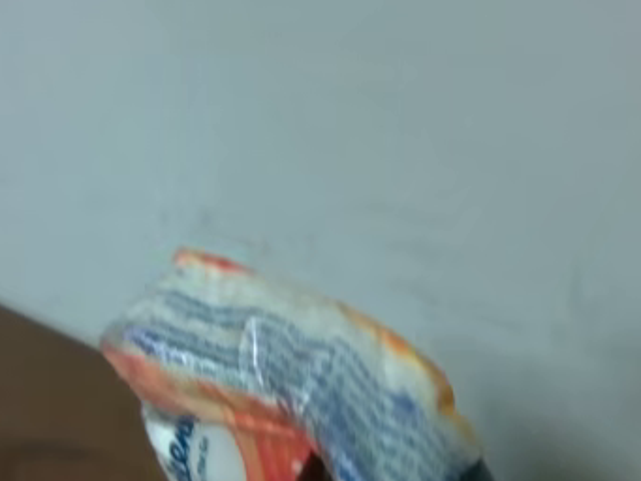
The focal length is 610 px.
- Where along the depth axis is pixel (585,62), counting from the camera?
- about 18.8 centimetres
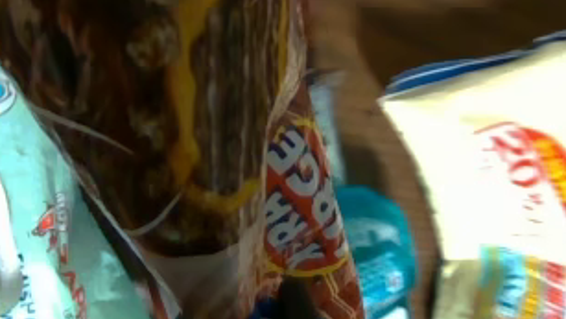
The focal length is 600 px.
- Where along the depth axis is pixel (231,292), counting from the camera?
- about 6.9 centimetres
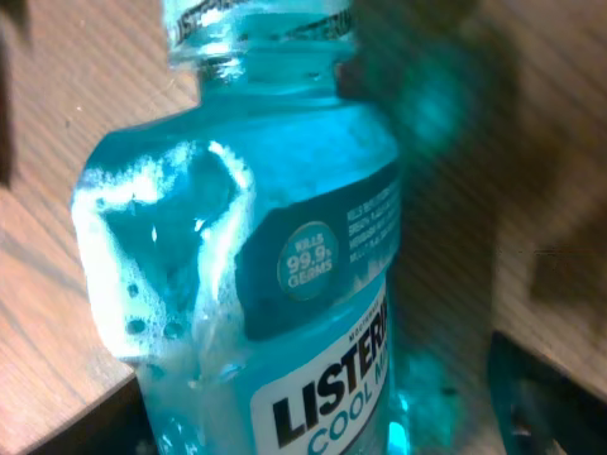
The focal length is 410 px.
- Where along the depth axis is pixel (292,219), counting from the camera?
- about 6.2 centimetres
